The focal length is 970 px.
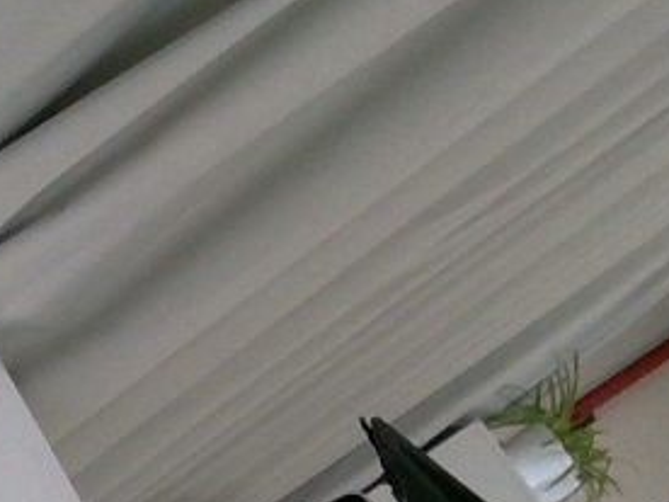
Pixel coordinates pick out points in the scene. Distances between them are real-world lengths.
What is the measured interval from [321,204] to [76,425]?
38.6cm

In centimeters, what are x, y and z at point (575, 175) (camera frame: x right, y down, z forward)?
(29.3, -8.9, 129.5)

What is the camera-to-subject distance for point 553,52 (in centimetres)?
96.4

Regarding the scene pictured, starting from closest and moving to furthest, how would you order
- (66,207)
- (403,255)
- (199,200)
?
(66,207) → (199,200) → (403,255)

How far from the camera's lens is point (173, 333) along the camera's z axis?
1022mm

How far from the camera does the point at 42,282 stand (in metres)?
0.88

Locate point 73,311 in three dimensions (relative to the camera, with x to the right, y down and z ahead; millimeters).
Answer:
(-267, 61, 972)

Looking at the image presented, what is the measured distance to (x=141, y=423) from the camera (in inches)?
46.62

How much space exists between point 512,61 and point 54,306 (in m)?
0.49

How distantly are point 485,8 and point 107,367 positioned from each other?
515mm

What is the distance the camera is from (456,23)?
3.088 feet

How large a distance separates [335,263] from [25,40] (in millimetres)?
574

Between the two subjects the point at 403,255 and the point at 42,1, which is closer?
the point at 42,1

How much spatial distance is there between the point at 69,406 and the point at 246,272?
9.98 inches

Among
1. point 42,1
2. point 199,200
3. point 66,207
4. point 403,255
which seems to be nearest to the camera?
point 42,1

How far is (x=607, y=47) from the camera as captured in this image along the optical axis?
3.626ft

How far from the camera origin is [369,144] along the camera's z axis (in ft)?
3.20

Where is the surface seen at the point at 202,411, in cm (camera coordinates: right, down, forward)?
(-17.5, 21.2, 126.8)

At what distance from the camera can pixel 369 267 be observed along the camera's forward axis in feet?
4.03

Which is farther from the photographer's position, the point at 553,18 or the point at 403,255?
the point at 403,255

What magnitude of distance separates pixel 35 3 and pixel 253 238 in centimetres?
43.1

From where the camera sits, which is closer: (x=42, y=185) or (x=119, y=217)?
(x=42, y=185)

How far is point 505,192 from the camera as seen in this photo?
1.26m
